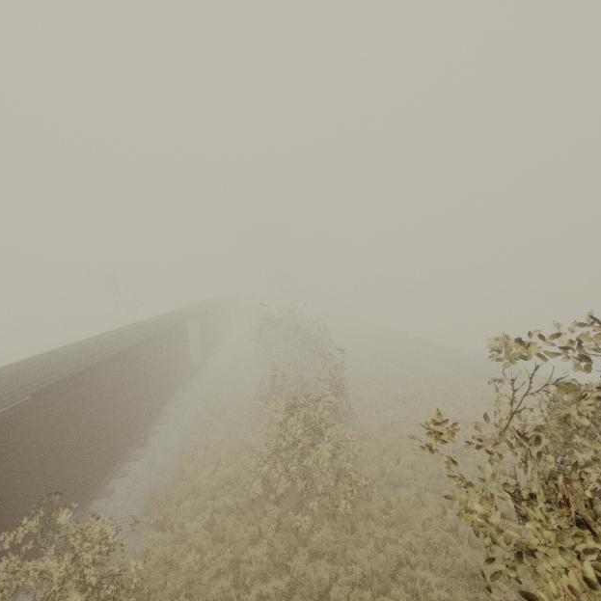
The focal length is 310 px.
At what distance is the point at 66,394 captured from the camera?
8389 mm

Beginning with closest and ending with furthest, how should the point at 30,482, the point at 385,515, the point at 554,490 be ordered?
the point at 554,490 → the point at 30,482 → the point at 385,515

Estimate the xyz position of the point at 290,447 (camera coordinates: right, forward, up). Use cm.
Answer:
(-34, 1095, -522)

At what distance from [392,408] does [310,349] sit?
601 centimetres

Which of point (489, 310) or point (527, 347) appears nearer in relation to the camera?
point (527, 347)

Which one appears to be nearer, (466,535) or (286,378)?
(466,535)

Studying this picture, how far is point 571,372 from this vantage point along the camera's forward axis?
822 inches

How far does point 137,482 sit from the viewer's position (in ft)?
37.5

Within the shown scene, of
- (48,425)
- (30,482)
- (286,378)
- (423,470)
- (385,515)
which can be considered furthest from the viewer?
(286,378)

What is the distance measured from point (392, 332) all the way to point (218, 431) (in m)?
24.7

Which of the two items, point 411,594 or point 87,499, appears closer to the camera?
point 411,594

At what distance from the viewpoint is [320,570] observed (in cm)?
800

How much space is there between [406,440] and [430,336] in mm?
23656

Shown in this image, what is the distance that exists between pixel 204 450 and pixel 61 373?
6.92 m

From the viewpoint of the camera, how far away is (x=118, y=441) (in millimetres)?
10732

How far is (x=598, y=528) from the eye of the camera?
2981mm

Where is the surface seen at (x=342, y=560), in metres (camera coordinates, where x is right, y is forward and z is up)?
(1.14, 8.31, -7.02)

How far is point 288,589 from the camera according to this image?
7.68 metres

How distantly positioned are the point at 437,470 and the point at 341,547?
4837 mm

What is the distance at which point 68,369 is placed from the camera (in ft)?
29.1

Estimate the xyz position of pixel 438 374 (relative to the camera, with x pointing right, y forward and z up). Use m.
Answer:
(9.08, 20.36, -4.92)
